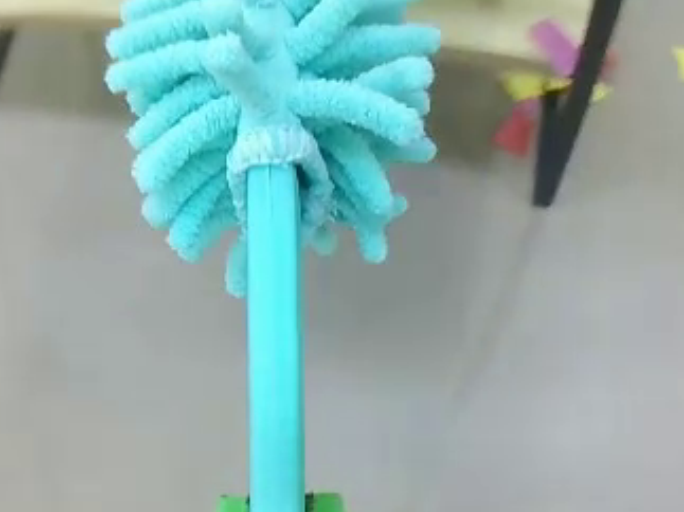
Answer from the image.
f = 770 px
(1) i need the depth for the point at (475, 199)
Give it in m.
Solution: Roughly 0.458 m.
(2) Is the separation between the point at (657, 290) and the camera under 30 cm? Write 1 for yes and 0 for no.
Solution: 0
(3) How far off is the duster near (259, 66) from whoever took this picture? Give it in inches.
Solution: Roughly 5.4 in.
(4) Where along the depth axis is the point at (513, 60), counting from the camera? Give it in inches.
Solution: Roughly 12.1 in.
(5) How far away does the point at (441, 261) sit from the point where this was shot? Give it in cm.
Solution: Roughly 45.1 cm.
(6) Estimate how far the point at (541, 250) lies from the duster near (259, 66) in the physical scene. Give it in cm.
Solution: Roughly 33.9 cm.
